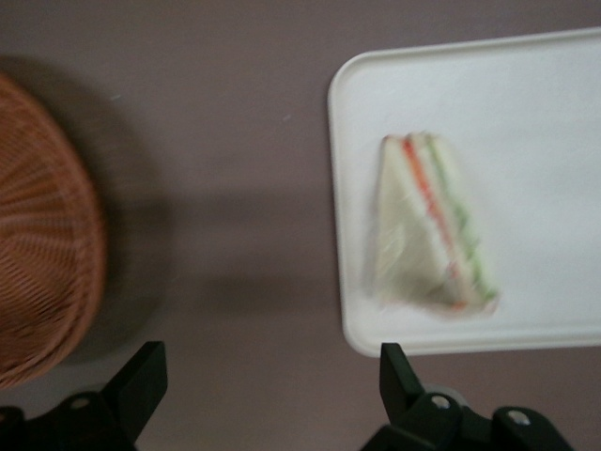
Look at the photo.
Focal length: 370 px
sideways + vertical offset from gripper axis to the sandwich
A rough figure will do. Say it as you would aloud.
Right one hundred twenty-eight millimetres; up twenty-nine millimetres
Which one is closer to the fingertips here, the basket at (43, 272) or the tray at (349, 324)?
The tray
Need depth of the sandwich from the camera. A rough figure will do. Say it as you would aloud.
Three hundred twenty millimetres
